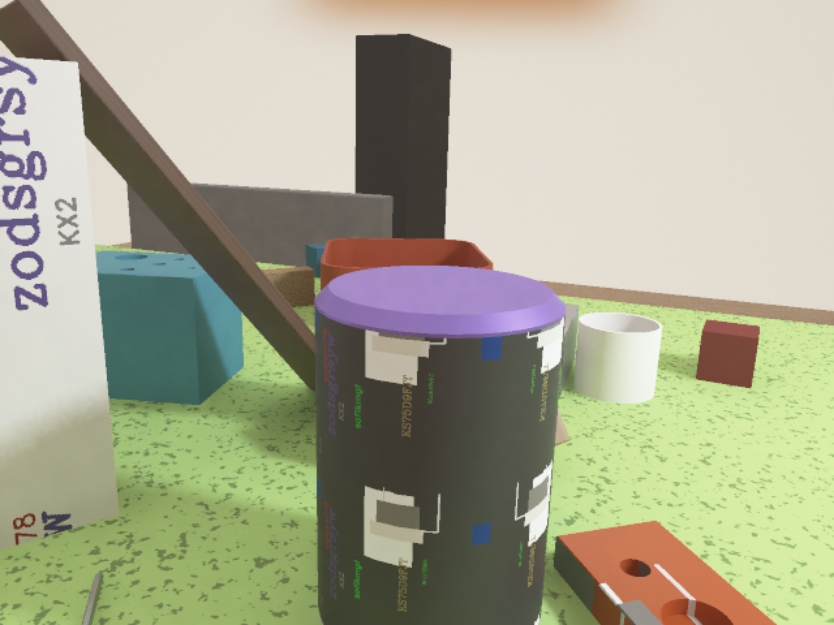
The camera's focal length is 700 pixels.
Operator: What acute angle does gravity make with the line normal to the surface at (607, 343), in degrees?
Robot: 90 deg.
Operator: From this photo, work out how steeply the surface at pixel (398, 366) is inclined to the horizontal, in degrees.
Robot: 90 deg.
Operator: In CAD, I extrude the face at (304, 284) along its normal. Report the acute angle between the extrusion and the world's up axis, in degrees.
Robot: 90 deg.
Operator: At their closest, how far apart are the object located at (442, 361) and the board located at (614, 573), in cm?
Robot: 1.4 cm.
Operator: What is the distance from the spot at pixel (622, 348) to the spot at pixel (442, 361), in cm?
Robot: 26.0 cm.
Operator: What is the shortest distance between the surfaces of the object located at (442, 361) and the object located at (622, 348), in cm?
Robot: 18.1 cm.
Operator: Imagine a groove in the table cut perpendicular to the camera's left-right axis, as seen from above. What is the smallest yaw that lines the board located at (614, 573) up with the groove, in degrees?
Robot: 17 deg.
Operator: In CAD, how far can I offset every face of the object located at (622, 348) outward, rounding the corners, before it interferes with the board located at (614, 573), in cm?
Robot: 15.4 cm.
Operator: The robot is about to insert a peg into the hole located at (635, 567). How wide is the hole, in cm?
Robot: 1.0 cm.
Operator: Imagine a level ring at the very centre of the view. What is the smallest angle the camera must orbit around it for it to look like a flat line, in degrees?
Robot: 15 deg.
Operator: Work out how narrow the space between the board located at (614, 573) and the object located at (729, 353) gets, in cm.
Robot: 21.8 cm.
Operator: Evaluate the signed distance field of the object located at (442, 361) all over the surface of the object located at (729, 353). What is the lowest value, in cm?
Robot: 25.7 cm.
